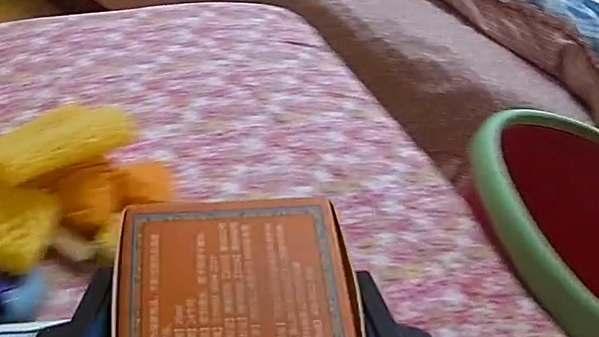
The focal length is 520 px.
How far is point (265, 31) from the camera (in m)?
0.46
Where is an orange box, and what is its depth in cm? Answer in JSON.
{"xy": [238, 304], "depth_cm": 9.3}
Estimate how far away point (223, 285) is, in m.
0.10
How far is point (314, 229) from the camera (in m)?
0.10
